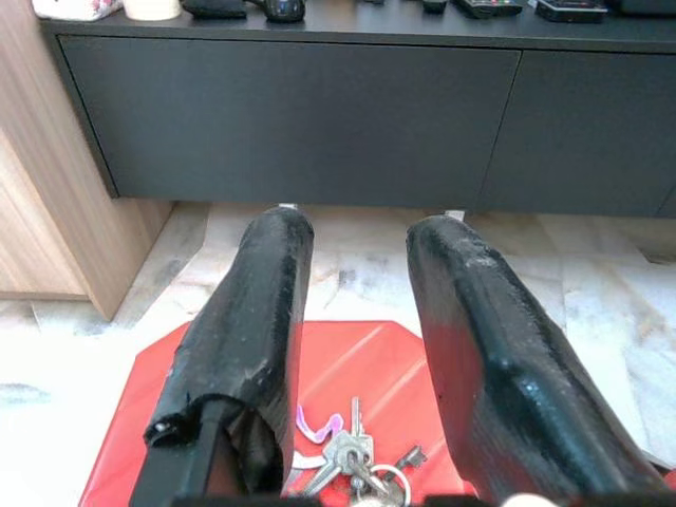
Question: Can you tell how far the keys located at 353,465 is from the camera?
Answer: 279mm.

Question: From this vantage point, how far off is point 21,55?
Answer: 656mm.

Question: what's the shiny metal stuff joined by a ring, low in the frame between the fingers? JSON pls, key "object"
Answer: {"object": "bunch of keys"}

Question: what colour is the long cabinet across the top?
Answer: dark grey, almost black

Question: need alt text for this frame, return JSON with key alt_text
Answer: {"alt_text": "Wrist camera view of two black gripper fingers over a bunch of keys on a red surface, with a dark cabinet and pale marbled floor behind"}

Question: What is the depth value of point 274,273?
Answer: 67mm.

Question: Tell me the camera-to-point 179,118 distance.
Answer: 782mm.

